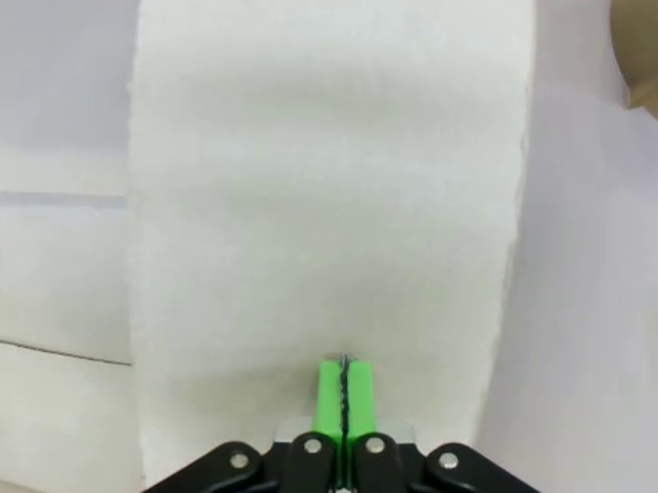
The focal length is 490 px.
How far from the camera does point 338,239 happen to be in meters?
0.146

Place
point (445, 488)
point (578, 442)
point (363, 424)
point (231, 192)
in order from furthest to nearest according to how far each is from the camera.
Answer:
point (578, 442)
point (231, 192)
point (363, 424)
point (445, 488)

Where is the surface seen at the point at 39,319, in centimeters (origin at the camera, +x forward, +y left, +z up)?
(25.4, 17.3, -4.3)

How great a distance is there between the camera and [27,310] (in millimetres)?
253

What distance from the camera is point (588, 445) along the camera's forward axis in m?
0.275

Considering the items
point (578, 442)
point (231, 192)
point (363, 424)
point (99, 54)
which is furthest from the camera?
point (578, 442)

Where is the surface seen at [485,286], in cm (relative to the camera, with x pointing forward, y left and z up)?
(15.6, -5.2, -1.3)

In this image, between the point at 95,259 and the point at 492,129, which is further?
the point at 95,259

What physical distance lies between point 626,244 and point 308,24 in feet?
0.725

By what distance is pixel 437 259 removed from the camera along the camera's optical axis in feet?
0.498

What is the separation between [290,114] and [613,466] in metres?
0.321

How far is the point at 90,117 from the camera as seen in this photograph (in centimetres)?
23.2

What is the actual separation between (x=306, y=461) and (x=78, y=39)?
0.241 m

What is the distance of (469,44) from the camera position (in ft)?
0.465

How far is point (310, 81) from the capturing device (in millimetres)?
139

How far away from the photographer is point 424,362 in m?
0.156

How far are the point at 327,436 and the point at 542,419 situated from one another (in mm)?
221

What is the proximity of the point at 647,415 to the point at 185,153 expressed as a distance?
328mm

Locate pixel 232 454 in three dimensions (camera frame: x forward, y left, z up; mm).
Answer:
(97, 20, -45)

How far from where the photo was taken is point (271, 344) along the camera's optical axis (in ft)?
0.501

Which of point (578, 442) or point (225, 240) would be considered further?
point (578, 442)

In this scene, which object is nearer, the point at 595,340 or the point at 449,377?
the point at 449,377

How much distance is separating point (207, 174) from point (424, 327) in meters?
0.084
